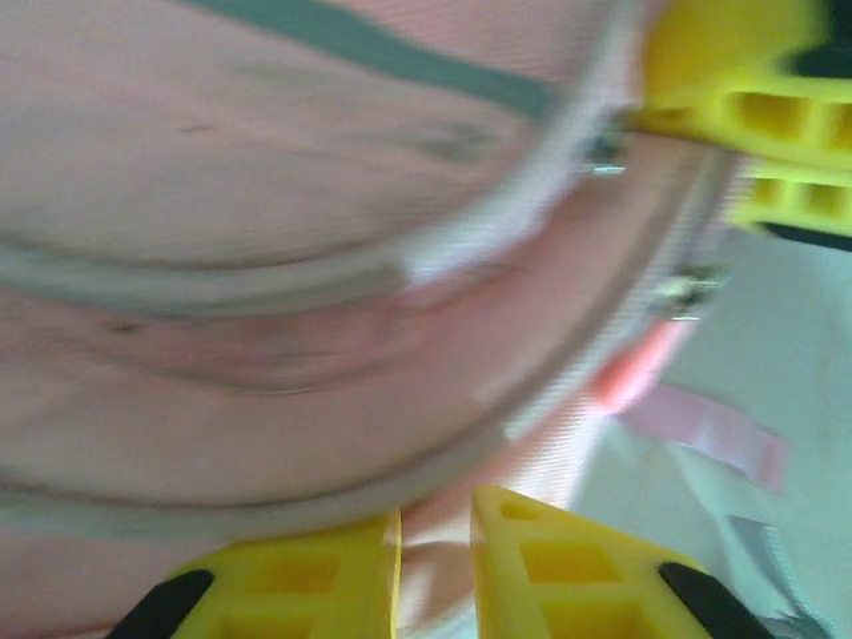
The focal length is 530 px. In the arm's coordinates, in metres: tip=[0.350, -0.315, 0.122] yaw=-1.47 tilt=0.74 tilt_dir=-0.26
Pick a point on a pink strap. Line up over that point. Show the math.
Pink strap: pixel (699, 429)
Spot straight below the gripper: (350, 480)
Error right in the image ≈ 0.159 m
Error up in the image ≈ 0.017 m
Image right, in the arm's axes = (cos(yaw), sin(yaw)) = (cos(-1.47), sin(-1.47)) = (0.101, -0.995)
Image up, in the arm's axes = (-sin(yaw), cos(yaw)) = (0.995, 0.101)
Move = error right × image right + error up × image up = 0.159 × (0.101, -0.995) + 0.017 × (0.995, 0.101) = (0.033, -0.156) m
Goal = tip + move = (0.350, -0.315) + (0.033, -0.156) = (0.383, -0.471) m
Length of the move = √(0.033² + (-0.156)²) = 0.159 m
Lined up already (within 0.02 m)? 0.159 ≥ 0.02, so no
